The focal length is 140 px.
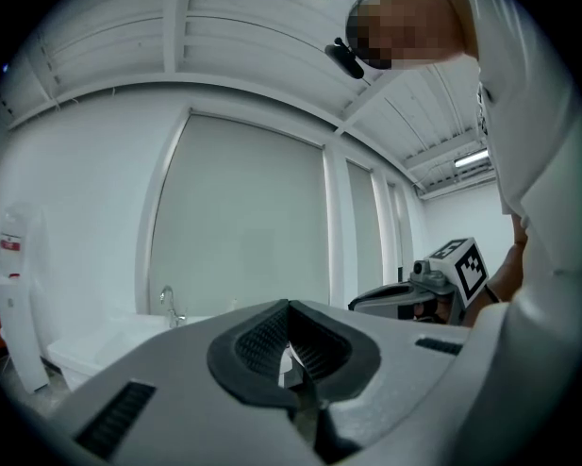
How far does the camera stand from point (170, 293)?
608 millimetres

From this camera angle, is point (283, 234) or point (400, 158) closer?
point (283, 234)

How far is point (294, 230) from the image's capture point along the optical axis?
4.346 feet

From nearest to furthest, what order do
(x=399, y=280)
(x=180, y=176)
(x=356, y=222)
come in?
1. (x=180, y=176)
2. (x=356, y=222)
3. (x=399, y=280)

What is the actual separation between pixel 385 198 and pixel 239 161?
212.2 centimetres

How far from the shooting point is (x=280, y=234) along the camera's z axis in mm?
1253

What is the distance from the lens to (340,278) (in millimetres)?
1322

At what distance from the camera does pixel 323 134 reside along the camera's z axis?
151.4 centimetres

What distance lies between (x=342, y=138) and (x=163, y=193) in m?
2.156

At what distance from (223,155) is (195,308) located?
4.248 ft

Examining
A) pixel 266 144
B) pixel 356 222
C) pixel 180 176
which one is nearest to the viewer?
pixel 180 176

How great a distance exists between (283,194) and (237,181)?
1.458 ft

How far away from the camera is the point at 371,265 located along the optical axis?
174.4cm

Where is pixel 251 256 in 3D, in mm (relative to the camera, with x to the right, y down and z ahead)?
(-316, 185, 1100)

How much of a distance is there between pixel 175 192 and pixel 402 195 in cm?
354.8

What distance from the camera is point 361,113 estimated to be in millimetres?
1271

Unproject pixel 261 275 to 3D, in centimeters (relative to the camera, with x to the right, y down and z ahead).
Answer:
(-23.6, 34.8, 110.8)

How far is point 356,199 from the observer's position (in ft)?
6.086

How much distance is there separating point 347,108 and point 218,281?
2.322m

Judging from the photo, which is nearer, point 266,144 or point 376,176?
point 266,144

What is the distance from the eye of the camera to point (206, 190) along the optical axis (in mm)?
1014

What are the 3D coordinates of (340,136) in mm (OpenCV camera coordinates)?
(678, -1328, 1674)
